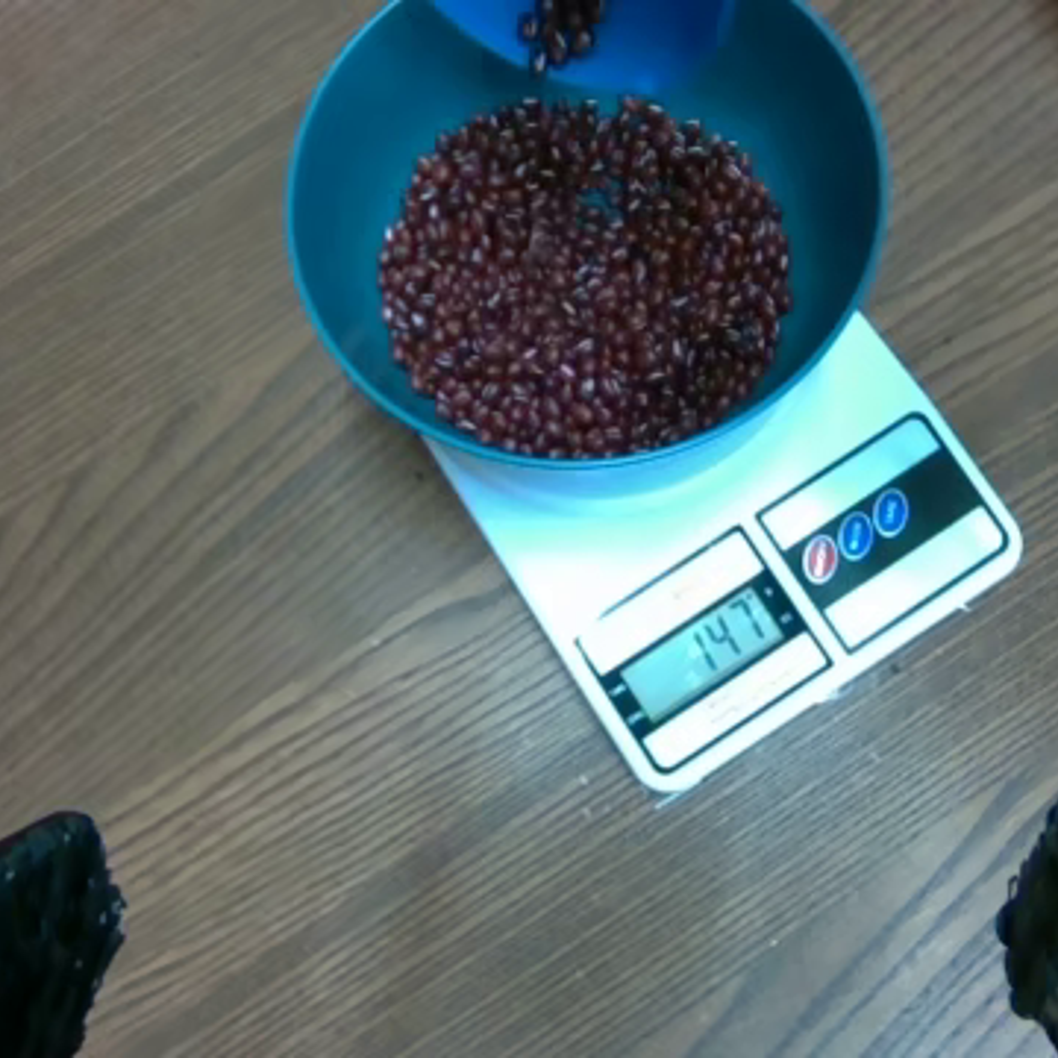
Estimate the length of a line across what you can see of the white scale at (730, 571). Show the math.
Real span: about 15.1 cm
Opposite edges: (544, 628), (918, 389)
Span in pixels = sqrt((918 - 544)^2 + (628 - 389)^2) = 444 px
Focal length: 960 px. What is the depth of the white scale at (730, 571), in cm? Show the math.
Depth = focal length * real span / span in pixels = 960 * 15.1 / 444 = 32.6 cm
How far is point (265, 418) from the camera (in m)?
0.366
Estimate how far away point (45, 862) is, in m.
0.084
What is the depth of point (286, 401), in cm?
36.7
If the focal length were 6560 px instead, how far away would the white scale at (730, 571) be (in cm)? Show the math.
Depth = focal length * real span / span in pixels = 6560 * 15.1 / 444 = 223.1 cm
